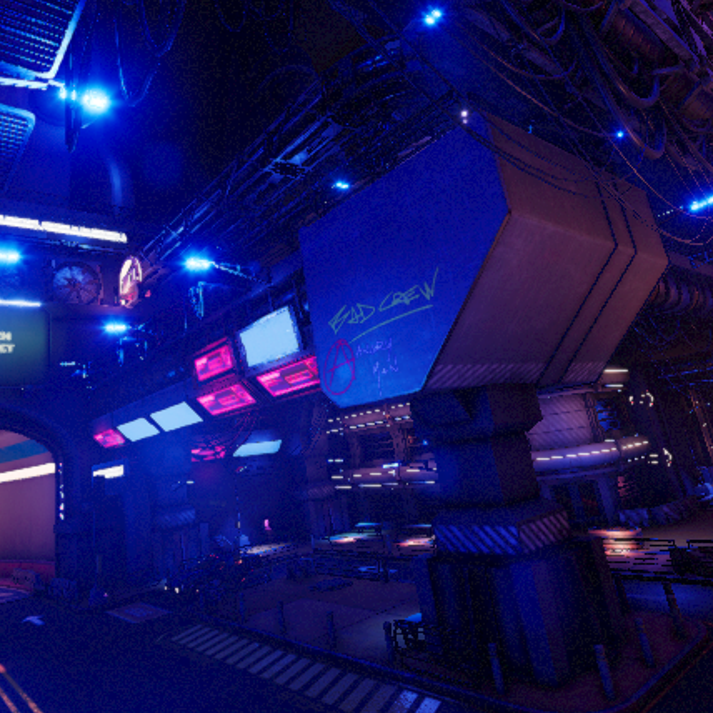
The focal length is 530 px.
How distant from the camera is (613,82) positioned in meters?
11.0

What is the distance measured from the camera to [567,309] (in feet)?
55.1

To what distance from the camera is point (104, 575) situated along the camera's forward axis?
33337mm

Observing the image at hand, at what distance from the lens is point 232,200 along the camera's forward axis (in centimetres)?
3063

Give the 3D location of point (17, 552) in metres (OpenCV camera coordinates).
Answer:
(-28.14, 16.07, 42.41)

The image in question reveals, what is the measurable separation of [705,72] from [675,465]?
31223 millimetres

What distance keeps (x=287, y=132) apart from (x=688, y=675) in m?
25.4

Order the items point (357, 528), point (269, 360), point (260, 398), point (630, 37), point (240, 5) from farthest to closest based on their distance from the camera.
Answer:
point (240, 5)
point (357, 528)
point (260, 398)
point (269, 360)
point (630, 37)

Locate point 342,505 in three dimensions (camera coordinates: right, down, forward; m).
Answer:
(-1.50, 11.96, 44.91)

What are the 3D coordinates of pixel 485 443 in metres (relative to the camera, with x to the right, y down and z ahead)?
(3.65, 2.48, 16.54)

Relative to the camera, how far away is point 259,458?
44.8 metres

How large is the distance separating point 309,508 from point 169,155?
43.2 meters

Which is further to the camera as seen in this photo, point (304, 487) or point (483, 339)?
point (304, 487)

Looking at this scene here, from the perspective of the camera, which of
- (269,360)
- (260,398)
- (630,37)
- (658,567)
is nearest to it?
(630,37)

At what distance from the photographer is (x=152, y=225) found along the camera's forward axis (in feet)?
147

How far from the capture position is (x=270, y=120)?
175 ft

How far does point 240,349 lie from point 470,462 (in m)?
9.12

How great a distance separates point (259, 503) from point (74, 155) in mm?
41524

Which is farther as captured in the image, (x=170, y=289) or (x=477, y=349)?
(x=170, y=289)

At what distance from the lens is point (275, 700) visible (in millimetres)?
15378

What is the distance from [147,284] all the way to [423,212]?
33.3 metres

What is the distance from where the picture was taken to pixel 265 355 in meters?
19.2

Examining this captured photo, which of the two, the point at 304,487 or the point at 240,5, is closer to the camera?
the point at 304,487
